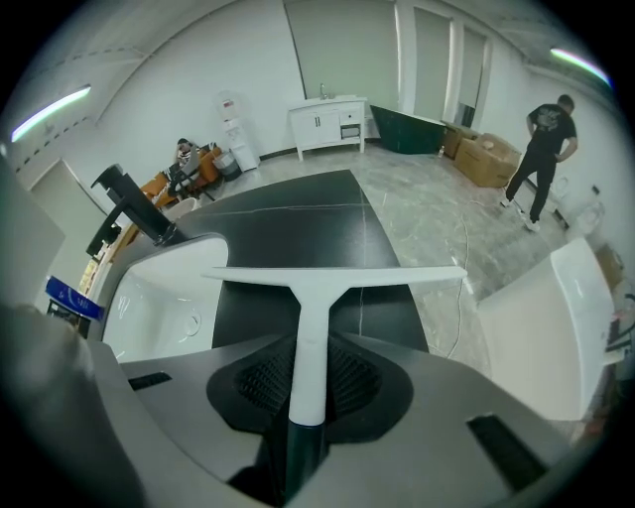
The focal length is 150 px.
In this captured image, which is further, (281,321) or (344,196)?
(344,196)

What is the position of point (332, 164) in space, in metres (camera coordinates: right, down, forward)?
(0.250, -1.243, 1.777)

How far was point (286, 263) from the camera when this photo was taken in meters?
0.156

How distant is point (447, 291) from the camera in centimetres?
75.8

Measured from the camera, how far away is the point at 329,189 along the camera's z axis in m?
0.211

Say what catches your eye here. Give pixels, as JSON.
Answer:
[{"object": "white T-shaped plastic squeegee", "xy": [332, 275]}]

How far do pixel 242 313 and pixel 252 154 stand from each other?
2.647m

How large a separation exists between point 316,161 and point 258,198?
2.110 meters

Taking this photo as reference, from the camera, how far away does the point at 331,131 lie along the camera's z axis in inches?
64.50

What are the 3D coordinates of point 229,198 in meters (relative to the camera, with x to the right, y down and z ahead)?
(-0.156, -0.111, 0.247)

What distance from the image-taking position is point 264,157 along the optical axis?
2238 mm

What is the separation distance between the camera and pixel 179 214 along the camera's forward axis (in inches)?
45.10

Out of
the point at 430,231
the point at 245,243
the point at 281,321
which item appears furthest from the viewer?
the point at 430,231

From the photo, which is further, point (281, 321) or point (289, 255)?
point (289, 255)

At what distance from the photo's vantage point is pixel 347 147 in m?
2.034

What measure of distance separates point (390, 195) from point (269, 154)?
6.945 ft

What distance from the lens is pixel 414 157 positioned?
167.2cm

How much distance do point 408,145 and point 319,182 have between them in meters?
2.452
